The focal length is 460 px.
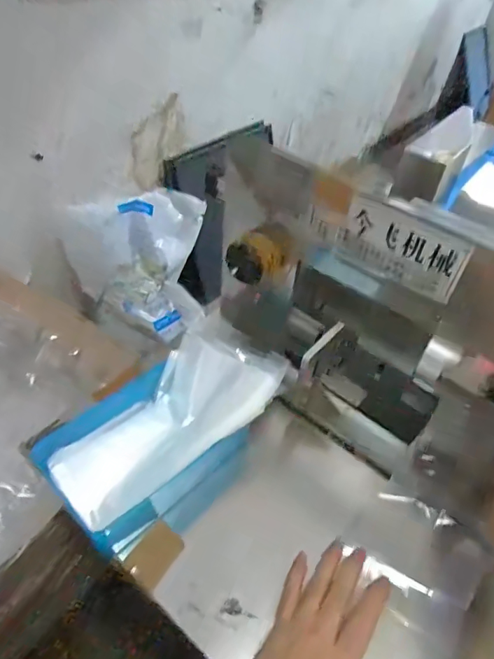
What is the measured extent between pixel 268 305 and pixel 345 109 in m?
2.206

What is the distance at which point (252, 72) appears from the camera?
1706mm

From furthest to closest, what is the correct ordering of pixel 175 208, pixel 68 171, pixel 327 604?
1. pixel 175 208
2. pixel 68 171
3. pixel 327 604

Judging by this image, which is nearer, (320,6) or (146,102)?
(146,102)

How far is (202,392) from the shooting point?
1.715ft

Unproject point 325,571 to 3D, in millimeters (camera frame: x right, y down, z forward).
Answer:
(72, 222, 418)

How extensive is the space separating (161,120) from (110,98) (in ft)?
0.827

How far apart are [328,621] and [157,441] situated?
9.51 inches

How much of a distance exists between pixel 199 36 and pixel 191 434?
141.2 cm

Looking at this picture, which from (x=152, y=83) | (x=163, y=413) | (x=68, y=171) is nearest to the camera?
(x=163, y=413)

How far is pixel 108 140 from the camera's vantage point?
4.288ft

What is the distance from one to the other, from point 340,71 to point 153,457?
2.172 meters

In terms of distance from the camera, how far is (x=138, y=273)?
1462 millimetres

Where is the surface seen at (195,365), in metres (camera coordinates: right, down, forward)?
(-0.061, 0.043, 0.544)

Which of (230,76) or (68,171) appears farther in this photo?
(230,76)

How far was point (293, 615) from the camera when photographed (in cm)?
39.6

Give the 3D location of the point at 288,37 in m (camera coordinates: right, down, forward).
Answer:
(0.156, -1.098, 1.711)

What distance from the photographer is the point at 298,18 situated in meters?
1.696

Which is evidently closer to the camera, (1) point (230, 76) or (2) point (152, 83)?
(2) point (152, 83)

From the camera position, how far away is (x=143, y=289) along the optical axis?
1478mm

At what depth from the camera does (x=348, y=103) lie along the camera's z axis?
236.1 cm

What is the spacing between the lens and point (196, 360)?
54.3 cm

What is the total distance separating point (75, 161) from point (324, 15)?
1.230 metres
